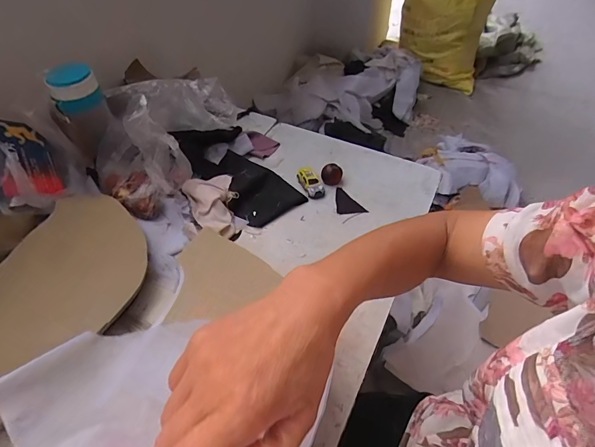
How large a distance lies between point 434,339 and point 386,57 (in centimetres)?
112.1

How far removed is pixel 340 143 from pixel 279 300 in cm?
53.4

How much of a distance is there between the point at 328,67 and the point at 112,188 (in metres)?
1.16

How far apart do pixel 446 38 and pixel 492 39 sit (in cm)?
29.1

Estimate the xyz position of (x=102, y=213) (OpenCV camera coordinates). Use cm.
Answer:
(-25.8, -1.3, 49.8)

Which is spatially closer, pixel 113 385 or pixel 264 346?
pixel 264 346

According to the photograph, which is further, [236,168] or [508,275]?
[236,168]

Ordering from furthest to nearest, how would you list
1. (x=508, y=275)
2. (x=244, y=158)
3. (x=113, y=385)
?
1. (x=244, y=158)
2. (x=508, y=275)
3. (x=113, y=385)

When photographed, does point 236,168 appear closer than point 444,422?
No

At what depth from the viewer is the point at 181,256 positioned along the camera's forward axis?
440 mm

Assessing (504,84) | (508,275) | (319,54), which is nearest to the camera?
(508,275)

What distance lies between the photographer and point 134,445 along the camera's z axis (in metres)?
0.22

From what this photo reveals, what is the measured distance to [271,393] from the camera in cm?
18.4

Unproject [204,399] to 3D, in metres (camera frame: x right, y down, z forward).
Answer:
(-0.046, 0.087, 0.186)

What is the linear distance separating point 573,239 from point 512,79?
1781mm

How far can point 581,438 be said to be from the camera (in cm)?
20.7

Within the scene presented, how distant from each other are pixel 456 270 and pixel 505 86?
1674mm

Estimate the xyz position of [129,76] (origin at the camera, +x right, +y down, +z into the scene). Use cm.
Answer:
(-37.6, -32.8, 84.3)

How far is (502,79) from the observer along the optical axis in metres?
1.71

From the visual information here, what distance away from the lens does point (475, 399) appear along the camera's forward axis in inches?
12.86

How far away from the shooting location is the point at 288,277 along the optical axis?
0.25 m

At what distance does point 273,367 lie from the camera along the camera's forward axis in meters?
0.19

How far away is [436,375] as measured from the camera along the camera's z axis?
787 mm
